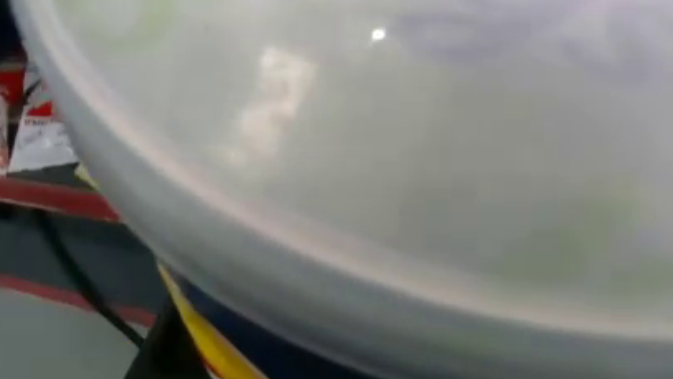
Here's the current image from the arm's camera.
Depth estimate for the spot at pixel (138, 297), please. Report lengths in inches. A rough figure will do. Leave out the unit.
42

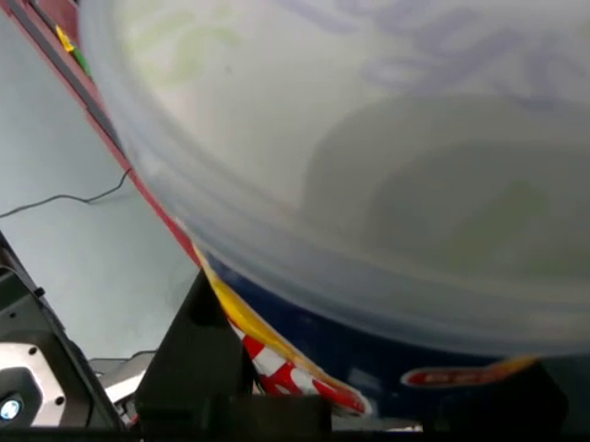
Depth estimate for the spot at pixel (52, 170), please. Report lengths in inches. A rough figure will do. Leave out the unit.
55

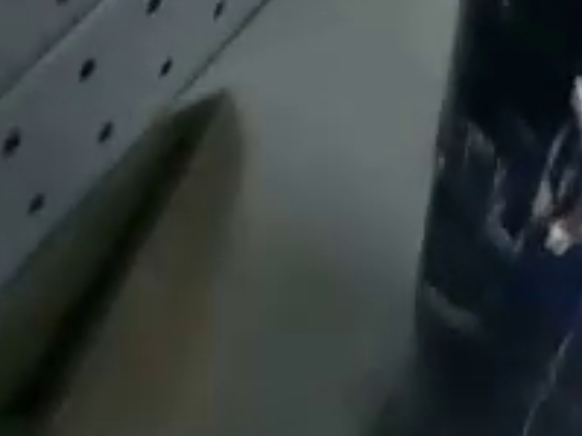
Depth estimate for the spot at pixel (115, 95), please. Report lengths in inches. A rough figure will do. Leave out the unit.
10

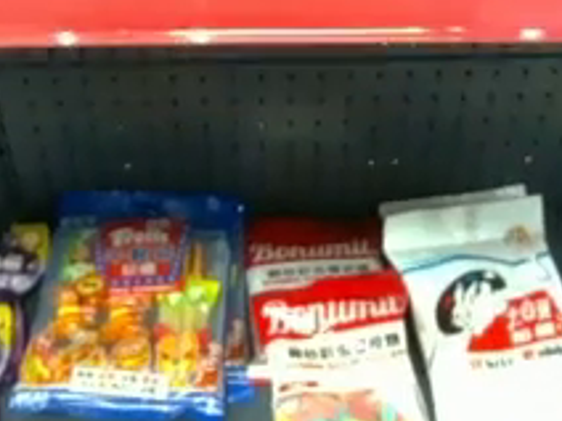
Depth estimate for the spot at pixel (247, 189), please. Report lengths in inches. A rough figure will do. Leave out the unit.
31

